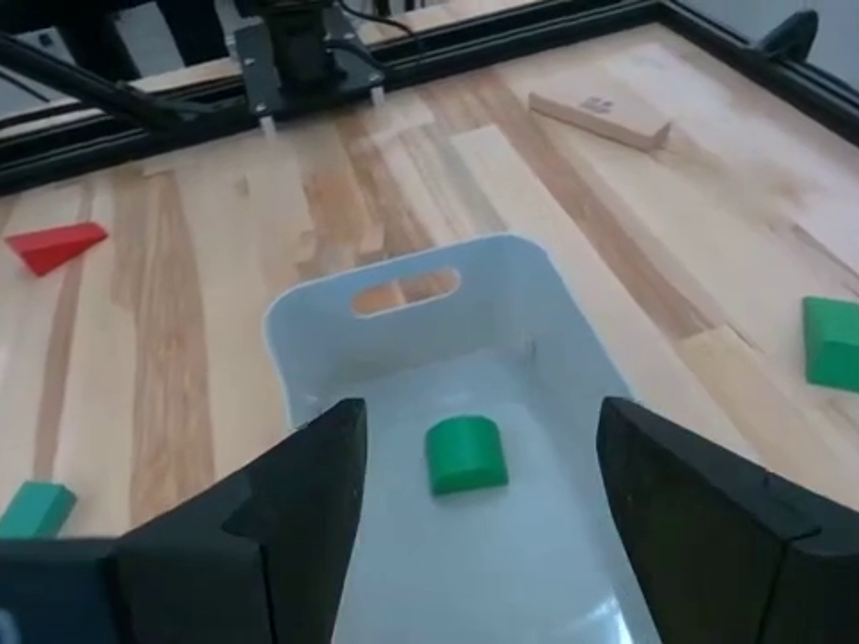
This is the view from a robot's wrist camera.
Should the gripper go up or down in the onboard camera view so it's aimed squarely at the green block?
In the picture, down.
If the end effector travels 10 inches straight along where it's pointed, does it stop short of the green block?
Nope.
